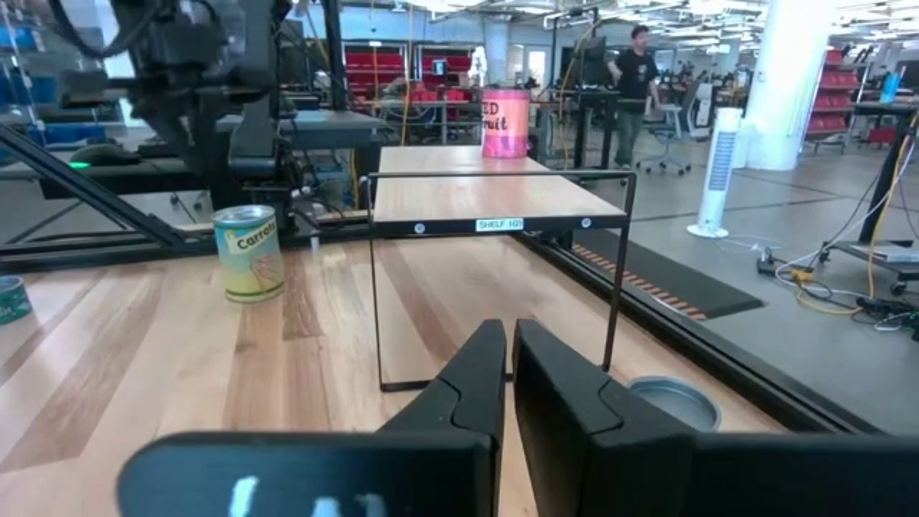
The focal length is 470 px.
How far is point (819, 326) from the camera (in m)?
2.058
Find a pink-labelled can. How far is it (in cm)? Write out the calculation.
Location: (506, 102)
Edge pixels: (483, 123), (527, 123)
Apparent size = 527 - 483 = 44 px
Actual size: about 5.4 cm
Depth = focal length * actual size / apparent size = 470 * 5.4 / 44 = 57.7 cm
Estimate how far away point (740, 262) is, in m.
2.749
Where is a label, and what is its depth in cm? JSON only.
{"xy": [486, 224], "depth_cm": 35.0}
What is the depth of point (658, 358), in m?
0.441
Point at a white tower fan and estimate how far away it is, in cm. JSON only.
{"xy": [707, 229], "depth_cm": 321.4}
